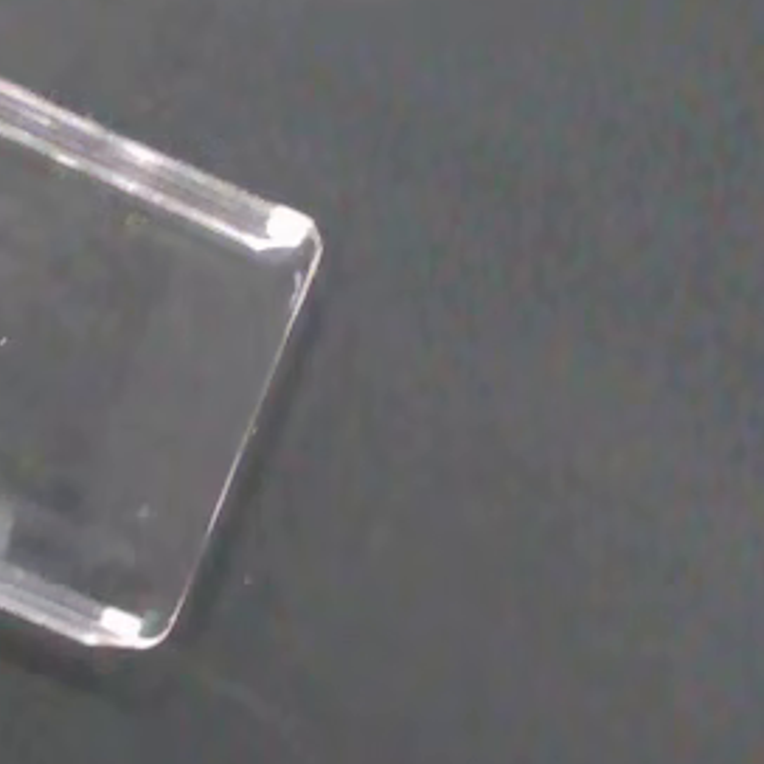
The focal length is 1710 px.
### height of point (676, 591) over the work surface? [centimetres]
0

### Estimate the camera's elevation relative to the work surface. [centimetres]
30

